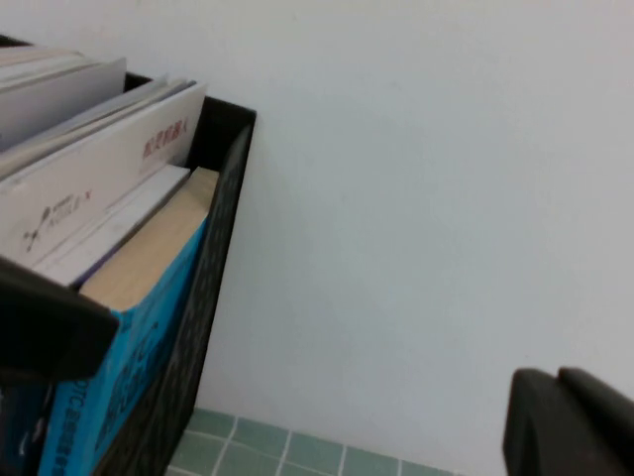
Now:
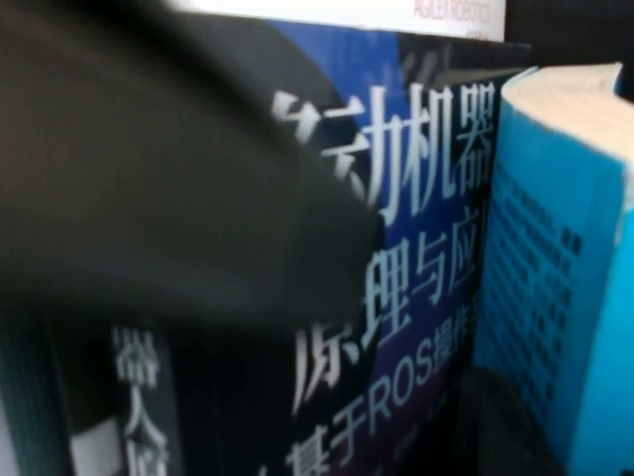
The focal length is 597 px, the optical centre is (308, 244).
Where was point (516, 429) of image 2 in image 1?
on the gripper
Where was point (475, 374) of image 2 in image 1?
on the gripper
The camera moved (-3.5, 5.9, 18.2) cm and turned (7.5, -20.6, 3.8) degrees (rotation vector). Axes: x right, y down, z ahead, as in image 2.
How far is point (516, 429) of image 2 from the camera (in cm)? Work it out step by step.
Match in image 1: it moves with the camera, so can't triangulate
Depth ≈ 8.8 cm
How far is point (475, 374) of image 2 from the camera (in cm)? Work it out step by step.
Match in image 1: it moves with the camera, so can't triangulate
Depth ≈ 10.9 cm
